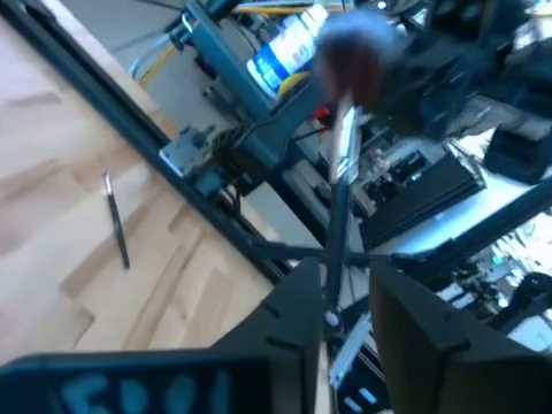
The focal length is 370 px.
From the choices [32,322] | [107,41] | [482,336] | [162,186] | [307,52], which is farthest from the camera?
[107,41]

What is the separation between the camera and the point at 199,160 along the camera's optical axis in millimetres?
675

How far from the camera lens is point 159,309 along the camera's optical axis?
0.421 meters

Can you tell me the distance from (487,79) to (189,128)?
1.973ft

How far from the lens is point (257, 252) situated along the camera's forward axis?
64.0 centimetres

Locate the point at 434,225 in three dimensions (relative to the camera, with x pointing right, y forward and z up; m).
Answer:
(1.719, 3.881, -0.206)

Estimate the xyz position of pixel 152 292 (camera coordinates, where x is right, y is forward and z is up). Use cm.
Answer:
(-13.5, 42.8, -9.5)

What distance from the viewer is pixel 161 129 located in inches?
25.20

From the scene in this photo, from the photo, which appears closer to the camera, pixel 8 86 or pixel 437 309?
pixel 437 309

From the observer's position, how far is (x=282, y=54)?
0.835 metres

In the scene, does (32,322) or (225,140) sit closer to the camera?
(32,322)

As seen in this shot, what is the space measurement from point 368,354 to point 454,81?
26.16 inches

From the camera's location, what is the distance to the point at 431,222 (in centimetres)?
389.4

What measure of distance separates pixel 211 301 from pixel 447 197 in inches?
150.11

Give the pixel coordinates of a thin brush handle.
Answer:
[336,230]

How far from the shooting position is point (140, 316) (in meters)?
0.395

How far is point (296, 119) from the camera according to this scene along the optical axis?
22.71 inches

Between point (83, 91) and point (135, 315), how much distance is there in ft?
1.136
